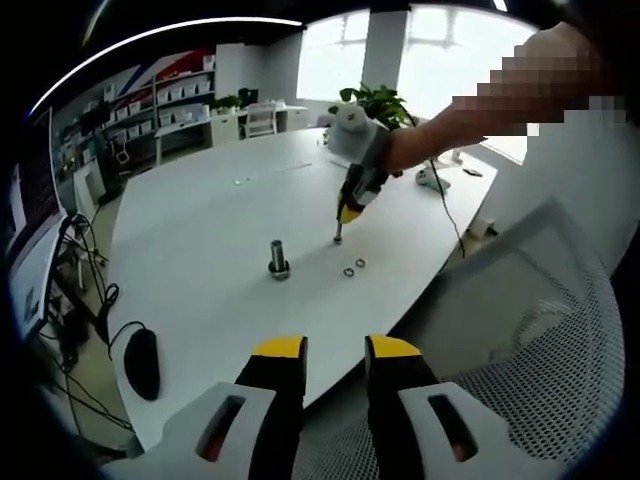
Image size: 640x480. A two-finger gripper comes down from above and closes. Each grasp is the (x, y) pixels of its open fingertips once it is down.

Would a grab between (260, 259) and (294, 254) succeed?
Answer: Yes

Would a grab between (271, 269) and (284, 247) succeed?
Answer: Yes

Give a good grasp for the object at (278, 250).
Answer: [[267, 261], [287, 254]]

